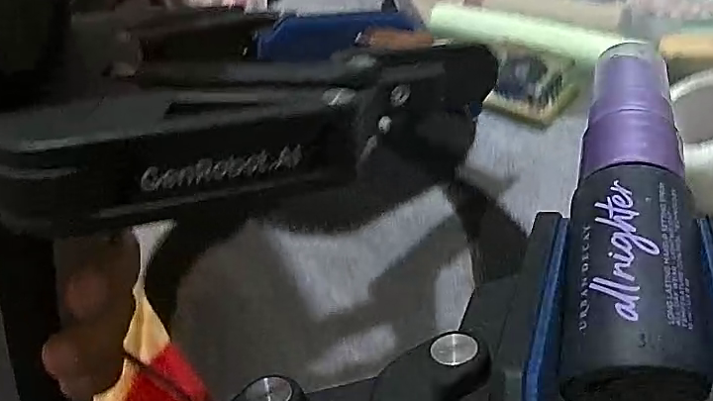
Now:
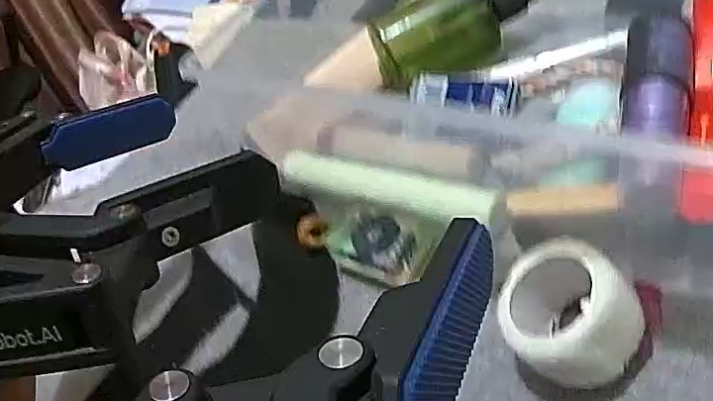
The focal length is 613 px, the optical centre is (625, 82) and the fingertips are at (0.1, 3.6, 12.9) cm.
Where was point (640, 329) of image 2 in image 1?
out of view
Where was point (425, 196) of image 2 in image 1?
[574, 41]
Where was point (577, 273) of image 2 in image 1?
out of view
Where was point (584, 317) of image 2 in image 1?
out of view
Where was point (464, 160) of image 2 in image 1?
[615, 17]
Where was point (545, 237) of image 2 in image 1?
[698, 70]
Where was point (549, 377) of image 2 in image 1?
[688, 199]
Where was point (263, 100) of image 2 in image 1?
out of view
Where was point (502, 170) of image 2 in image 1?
[652, 26]
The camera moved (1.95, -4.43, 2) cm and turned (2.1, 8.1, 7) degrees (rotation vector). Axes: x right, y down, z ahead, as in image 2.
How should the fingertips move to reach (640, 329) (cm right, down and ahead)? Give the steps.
In image 1: out of view, so can't triangulate
Depth by eye ≈ 16.7 cm
Right of the camera ≈ 0.4 cm
Down from the camera ≈ 7.1 cm
Offset = (right, down, depth) − fingertips = (0.4, 7.1, 16.7) − (0.1, 3.6, 12.9) = (0.3, 3.5, 3.8) cm
Between the fingers? no
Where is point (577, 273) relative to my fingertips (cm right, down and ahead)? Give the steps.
In image 1: out of view, so can't triangulate
Depth by eye ≈ 17.4 cm
Right of the camera ≈ -1.4 cm
Down from the camera ≈ 5.6 cm
Offset = (right, down, depth) − fingertips = (-1.4, 5.6, 17.4) − (0.1, 3.6, 12.9) = (-1.5, 2.0, 4.5) cm
Between the fingers? no
